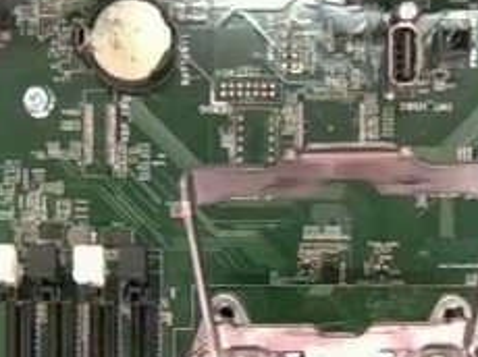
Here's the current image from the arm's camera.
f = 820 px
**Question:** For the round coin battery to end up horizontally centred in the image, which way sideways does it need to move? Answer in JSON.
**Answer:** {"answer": "right"}

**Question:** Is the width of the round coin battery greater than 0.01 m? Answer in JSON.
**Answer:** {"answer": true}

